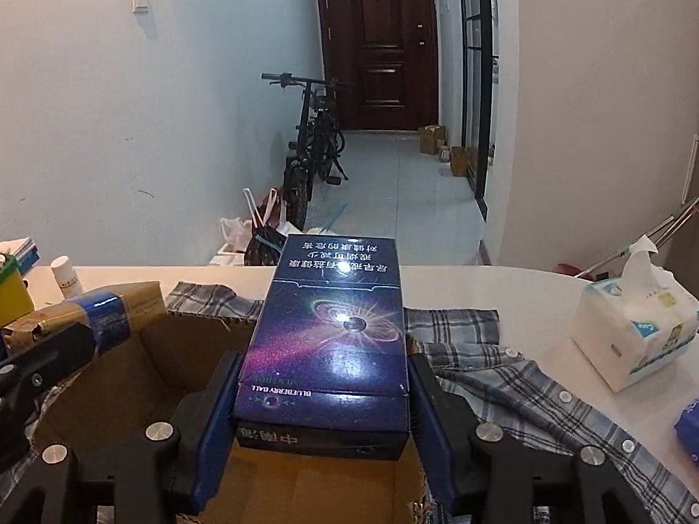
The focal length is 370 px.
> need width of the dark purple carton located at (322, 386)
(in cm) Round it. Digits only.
5
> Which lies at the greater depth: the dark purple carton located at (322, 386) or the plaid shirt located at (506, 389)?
plaid shirt
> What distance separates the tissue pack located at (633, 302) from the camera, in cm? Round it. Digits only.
24
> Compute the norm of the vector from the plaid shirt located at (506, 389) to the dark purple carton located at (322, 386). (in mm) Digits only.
235
